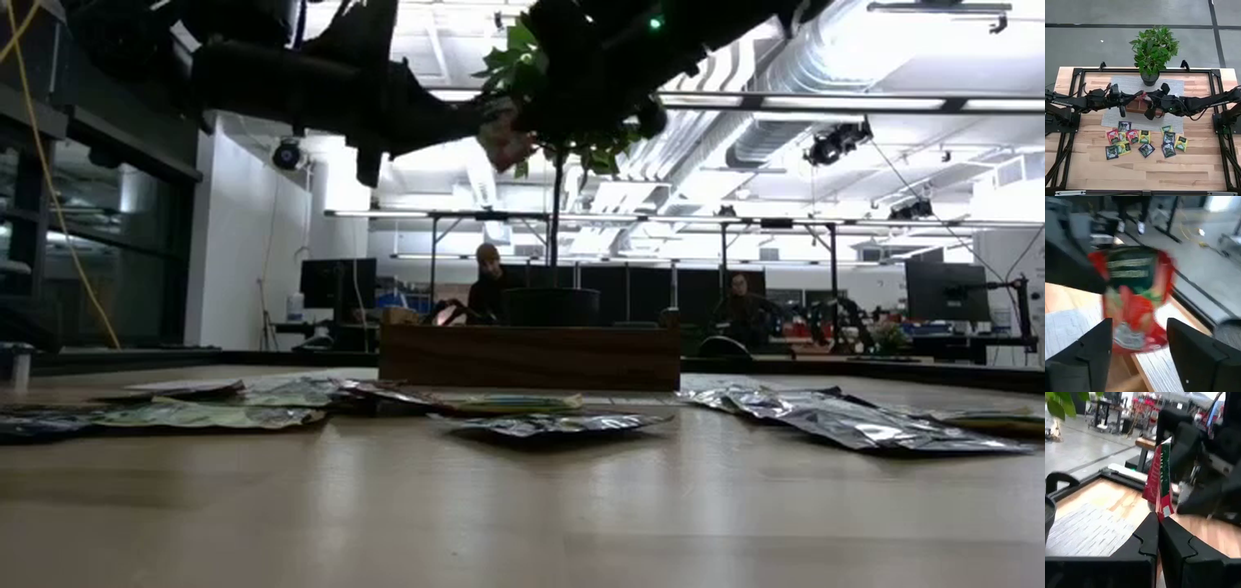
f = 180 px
1. Figure out the three-component gripper-frame offset to the sachet at (1136, 299).
0.005 m to the left, 0.014 m up, 0.006 m forward
